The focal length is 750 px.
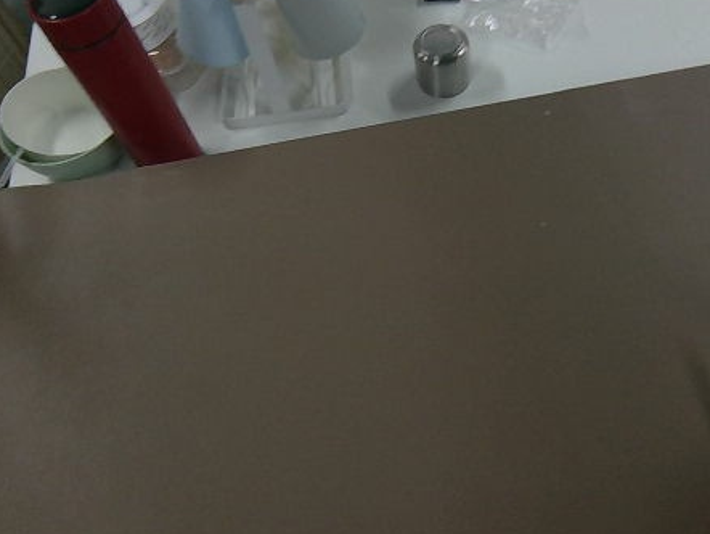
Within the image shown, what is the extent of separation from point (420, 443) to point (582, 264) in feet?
0.483

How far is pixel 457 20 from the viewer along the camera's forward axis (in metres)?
0.650

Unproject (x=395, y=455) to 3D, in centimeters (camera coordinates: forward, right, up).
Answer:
(43.1, 2.4, -10.9)

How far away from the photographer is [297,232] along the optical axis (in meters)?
0.488

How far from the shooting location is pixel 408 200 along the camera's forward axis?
1.591ft

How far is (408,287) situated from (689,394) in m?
0.176

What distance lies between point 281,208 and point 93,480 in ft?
0.657

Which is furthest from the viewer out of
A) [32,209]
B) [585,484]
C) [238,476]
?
[32,209]

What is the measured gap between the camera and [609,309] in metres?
0.442

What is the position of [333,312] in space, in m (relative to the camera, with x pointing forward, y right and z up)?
(0.466, -0.013, -0.028)

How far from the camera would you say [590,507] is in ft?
1.332

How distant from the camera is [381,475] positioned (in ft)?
1.405

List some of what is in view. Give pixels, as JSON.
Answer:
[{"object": "red bottle", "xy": [113, 66]}]

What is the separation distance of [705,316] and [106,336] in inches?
14.54

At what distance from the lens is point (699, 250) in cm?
44.7

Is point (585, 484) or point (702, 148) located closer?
point (585, 484)

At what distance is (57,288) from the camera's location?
1.656ft

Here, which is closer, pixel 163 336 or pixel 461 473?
pixel 461 473
